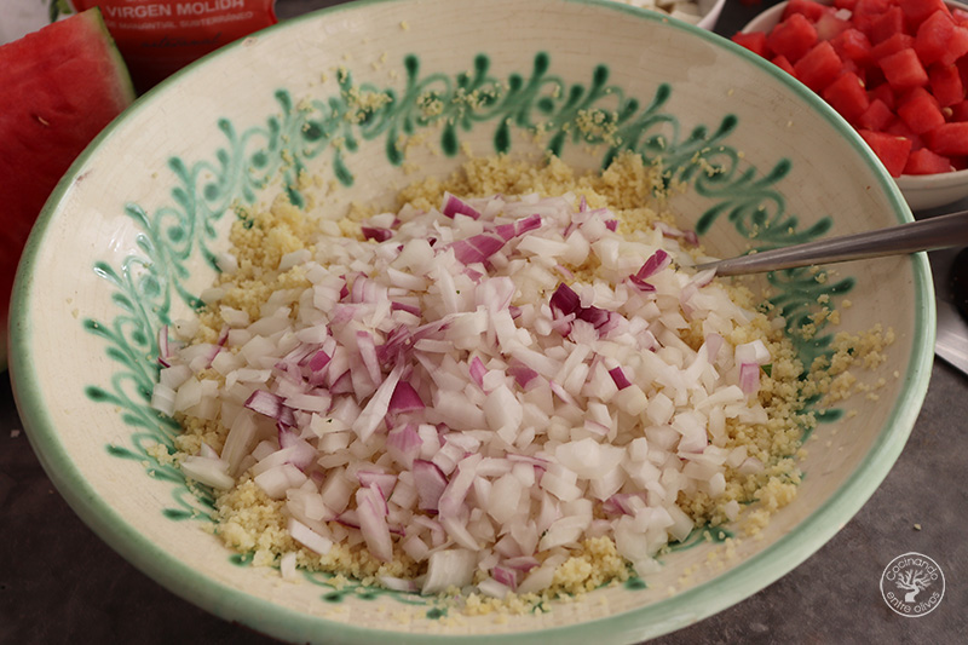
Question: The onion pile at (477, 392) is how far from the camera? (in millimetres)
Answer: I'd estimate 369 mm.

